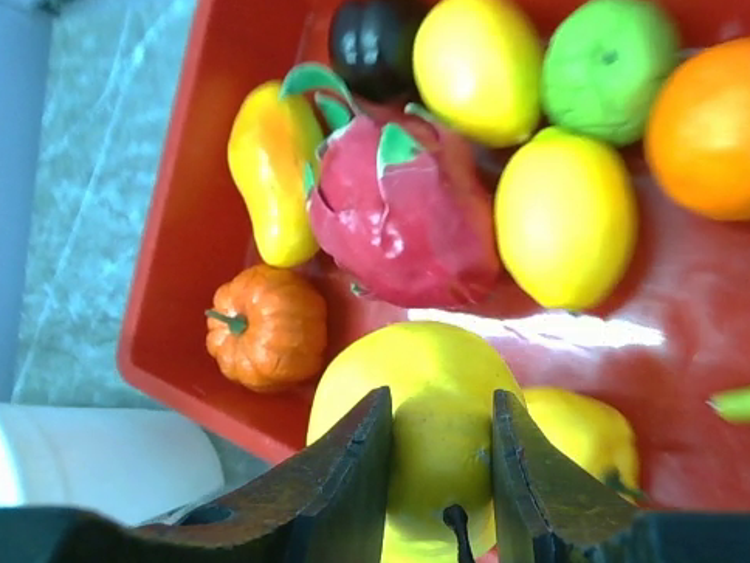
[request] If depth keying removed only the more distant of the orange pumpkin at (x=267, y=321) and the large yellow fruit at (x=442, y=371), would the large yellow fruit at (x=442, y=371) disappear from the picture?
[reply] no
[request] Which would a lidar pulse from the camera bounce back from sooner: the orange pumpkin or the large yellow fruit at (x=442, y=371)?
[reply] the large yellow fruit
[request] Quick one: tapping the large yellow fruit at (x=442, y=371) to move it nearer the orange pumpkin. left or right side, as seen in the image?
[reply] right
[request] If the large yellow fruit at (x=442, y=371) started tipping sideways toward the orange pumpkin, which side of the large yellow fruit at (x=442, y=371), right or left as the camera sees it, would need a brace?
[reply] left
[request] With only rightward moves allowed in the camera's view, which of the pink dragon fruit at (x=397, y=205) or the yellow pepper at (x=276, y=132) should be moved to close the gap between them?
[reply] the yellow pepper
